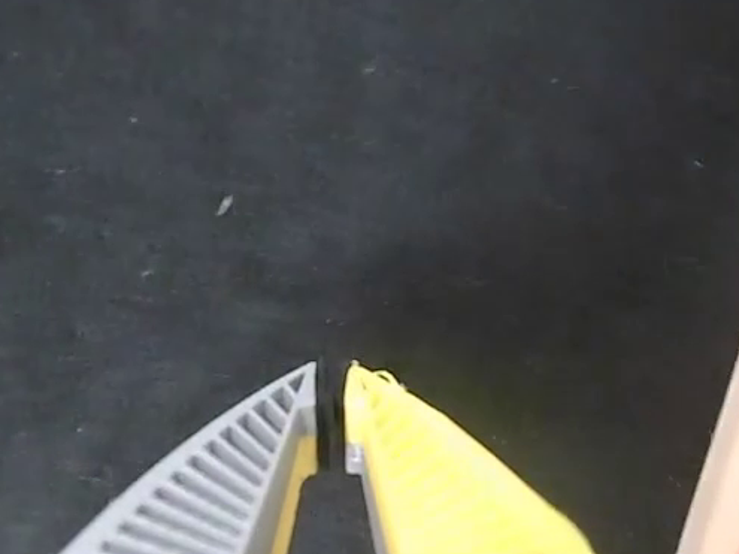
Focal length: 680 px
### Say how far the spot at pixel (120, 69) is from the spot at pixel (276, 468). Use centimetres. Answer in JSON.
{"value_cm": 9.8}

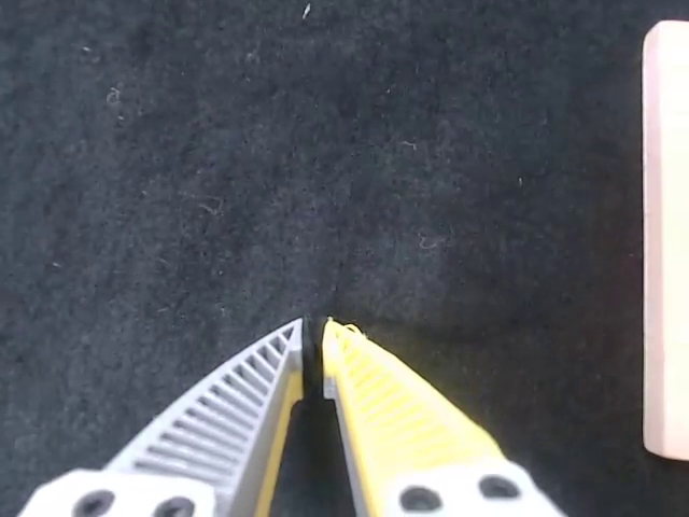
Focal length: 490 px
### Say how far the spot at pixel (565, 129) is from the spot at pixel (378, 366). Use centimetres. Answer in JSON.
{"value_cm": 8.8}

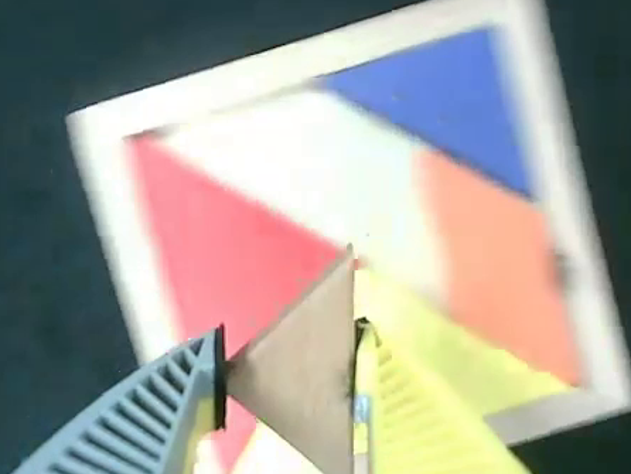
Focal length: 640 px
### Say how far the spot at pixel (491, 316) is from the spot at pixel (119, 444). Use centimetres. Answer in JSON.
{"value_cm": 12.0}

